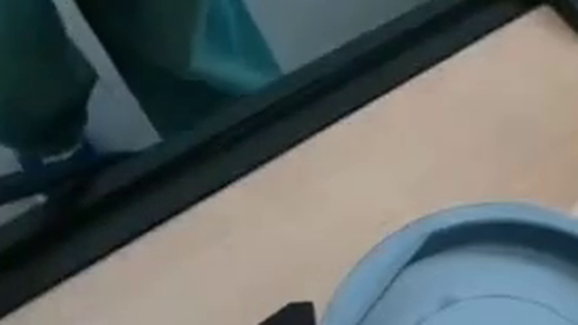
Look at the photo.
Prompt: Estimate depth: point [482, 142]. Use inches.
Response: 7.5 in

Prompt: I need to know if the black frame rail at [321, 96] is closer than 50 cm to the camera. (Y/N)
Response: Y

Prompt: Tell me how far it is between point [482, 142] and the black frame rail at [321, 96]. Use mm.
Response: 49 mm

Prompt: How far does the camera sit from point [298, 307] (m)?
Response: 0.104 m

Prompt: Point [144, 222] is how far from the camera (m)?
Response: 0.184 m

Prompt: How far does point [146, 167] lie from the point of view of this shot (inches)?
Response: 7.6 in

